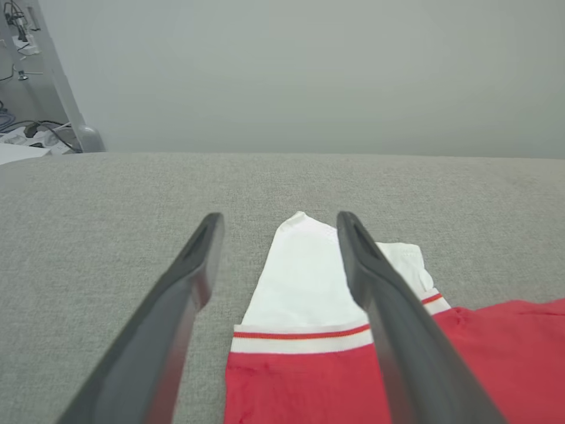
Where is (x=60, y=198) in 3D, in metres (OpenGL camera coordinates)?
(-0.226, 0.013, -0.276)

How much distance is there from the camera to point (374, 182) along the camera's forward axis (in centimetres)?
34.4

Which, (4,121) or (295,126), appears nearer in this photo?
(295,126)

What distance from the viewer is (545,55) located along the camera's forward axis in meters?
0.51

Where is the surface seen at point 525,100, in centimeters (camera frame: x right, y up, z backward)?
(49.3, 22.5, -57.9)

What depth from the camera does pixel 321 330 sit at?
20.6 cm

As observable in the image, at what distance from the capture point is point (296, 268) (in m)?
0.24

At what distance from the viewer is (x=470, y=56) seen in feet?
1.65

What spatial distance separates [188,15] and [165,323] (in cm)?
49.6

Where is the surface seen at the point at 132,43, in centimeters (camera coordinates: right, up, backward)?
(-24.5, 27.5, -43.9)

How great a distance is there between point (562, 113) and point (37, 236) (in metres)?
0.93

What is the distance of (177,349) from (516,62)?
707 millimetres

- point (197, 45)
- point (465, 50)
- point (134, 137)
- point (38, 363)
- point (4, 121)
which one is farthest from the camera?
point (4, 121)

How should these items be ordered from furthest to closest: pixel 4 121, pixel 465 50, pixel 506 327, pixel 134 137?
pixel 4 121 → pixel 134 137 → pixel 465 50 → pixel 506 327

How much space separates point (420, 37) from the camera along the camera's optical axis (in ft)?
1.55

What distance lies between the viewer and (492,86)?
0.55 metres

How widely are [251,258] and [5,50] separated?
1978 millimetres

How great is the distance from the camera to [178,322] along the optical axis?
0.221 ft

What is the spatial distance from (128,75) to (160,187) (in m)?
0.31

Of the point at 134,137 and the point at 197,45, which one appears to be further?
the point at 134,137

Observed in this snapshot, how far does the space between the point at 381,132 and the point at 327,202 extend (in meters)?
0.38

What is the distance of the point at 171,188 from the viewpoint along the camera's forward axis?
29.8 cm

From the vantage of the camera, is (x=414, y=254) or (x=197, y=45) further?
(x=197, y=45)
